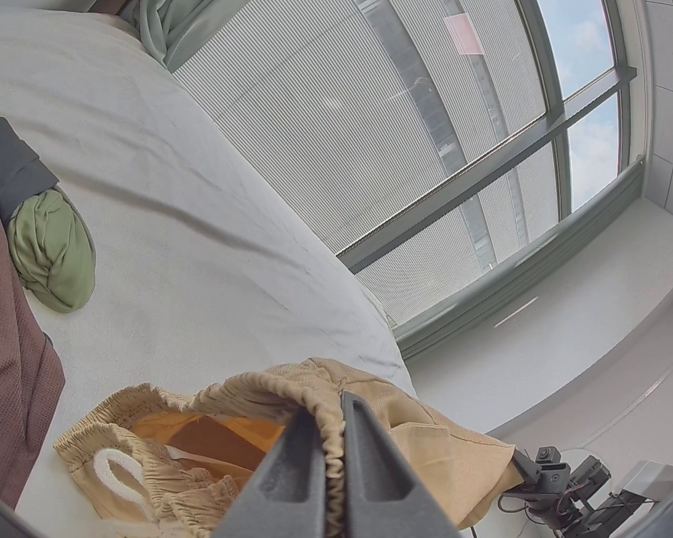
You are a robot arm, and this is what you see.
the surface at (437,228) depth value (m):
1.55
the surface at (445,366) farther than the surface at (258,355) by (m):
1.58
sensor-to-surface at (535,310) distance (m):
1.86
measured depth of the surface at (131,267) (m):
0.31
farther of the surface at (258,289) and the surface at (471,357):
surface at (471,357)
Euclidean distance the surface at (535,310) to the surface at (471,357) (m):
0.63
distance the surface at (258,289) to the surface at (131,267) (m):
0.29
